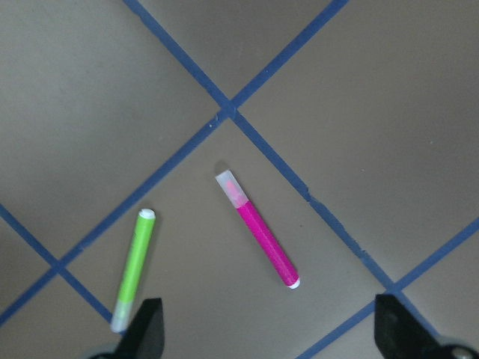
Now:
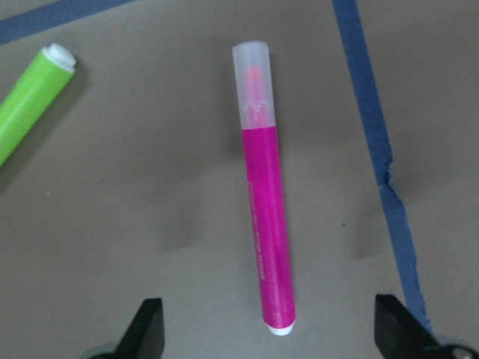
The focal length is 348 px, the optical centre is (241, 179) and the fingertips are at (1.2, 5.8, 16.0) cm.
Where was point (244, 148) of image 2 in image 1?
[241, 217]
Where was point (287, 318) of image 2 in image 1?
[294, 278]
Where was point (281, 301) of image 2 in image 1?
[287, 272]
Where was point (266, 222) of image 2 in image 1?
[263, 241]
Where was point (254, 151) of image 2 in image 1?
[245, 215]
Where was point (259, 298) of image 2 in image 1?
[279, 275]
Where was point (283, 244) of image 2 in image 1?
[277, 246]
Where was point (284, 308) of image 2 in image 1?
[291, 274]
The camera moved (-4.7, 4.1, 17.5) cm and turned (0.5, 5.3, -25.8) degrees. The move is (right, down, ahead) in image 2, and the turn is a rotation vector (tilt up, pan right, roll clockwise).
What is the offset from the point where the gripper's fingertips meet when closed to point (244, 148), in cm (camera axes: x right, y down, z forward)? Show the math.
Match in image 1: (241, 217)
Lens distortion: small
Without the rotation = (241, 217) rotated by (-0.5, -5.3, 25.8) degrees = (192, 209)
Disparity in y = 209 - 148 = 61 px
Pixels from centre = 209 - 179 = 30 px
Depth = (focal length * move down - pixels from centre * move ahead) / disparity = (348 * 4.1 - 30 * 17.5) / 61 = (1426.8 - 525) / 61 = 901.8 / 61 = 14.8 cm
Right of the camera = (x - centre x) * depth / focal length = (244 - 241) * 14.8 / 348 = 0.1 cm
Down from the camera = (y - centre y) * depth / focal length = (148 - 179) * 14.8 / 348 = -1.3 cm
From the fingertips = (right, down, depth) - fingertips = (0.1, -1.3, 14.8) - (1.2, 5.8, 16.0) = (-1.1, -7.1, -1.2) cm
Between the fingers? no
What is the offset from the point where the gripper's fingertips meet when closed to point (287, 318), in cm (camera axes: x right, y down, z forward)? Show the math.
Match in image 1: (294, 278)
Lens distortion: small
Without the rotation = (294, 278) rotated by (-0.5, -5.3, 25.8) degrees = (214, 287)
Disparity in x = 214 - 287 = -73 px
Pixels from centre = 214 - 241 = -27 px
Depth = (focal length * move right - pixels from centre * move ahead) / disparity = (348 * (-4.7) - (-27) * 17.5) / (-73) = (-1635.6 - (-472.5)) / (-73) = -1163.1 / (-73) = 15.9 cm
Right of the camera = (x - centre x) * depth / focal length = (287 - 241) * 15.9 / 348 = 2.1 cm
Down from the camera = (y - centre y) * depth / focal length = (318 - 179) * 15.9 / 348 = 6.4 cm
From the fingertips = (right, down, depth) - fingertips = (2.1, 6.4, 15.9) - (1.2, 5.8, 16.0) = (0.9, 0.6, -0.1) cm
Between the fingers? yes
